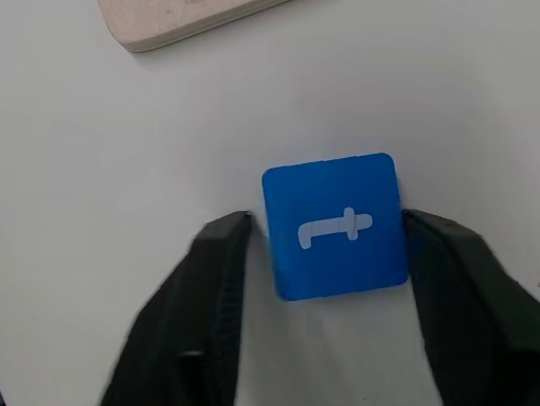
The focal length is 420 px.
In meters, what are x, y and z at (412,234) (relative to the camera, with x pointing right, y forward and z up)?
(0.033, 0.096, -0.007)

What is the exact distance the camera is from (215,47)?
11.5 cm

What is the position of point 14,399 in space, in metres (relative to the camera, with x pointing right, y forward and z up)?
(-0.070, 0.118, -0.054)

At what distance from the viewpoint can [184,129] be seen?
0.117 meters

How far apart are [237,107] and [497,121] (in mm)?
75

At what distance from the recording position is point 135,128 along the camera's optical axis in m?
0.117

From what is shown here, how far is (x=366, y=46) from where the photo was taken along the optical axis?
0.116 metres

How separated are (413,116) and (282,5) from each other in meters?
0.048

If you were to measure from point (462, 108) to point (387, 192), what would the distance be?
0.042 m

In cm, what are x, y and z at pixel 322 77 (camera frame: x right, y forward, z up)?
(1.5, 11.6, 3.5)

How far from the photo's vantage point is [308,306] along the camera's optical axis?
0.114 meters

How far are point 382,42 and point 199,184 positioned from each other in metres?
0.066

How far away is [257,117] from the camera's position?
116mm

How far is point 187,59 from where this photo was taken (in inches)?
4.54

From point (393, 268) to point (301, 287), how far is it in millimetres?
22

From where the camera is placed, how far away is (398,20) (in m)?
0.116

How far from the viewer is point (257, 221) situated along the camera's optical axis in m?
0.115

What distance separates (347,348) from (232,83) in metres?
0.079
